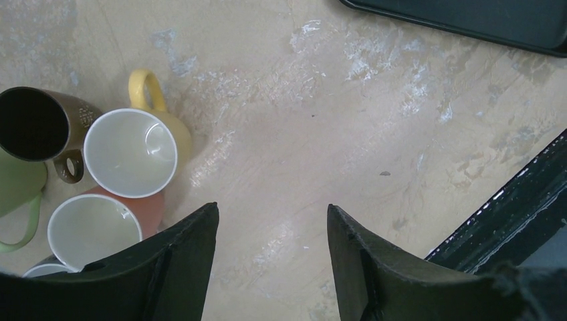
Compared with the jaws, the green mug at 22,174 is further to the left in the image.
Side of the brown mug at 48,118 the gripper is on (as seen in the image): right
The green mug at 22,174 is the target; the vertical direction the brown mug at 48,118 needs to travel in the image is down.
